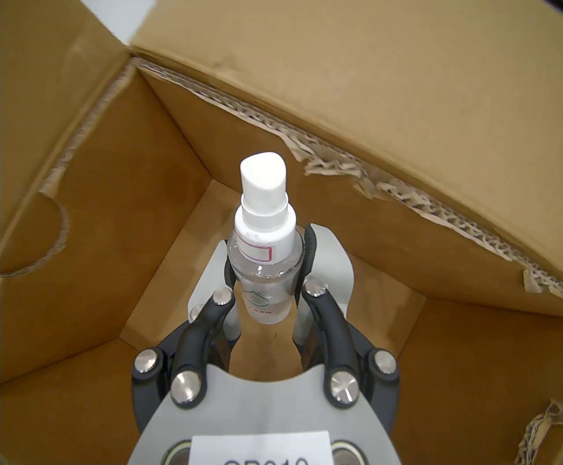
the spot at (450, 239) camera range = 10.9 centimetres
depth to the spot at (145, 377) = 6.6 centimetres
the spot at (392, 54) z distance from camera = 9.1 centimetres
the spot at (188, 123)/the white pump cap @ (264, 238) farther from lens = the spot at (188, 123)
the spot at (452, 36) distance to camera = 8.8 centimetres
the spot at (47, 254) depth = 12.3 centimetres
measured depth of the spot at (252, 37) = 9.8 centimetres
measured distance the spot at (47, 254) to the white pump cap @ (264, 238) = 14.0 centimetres
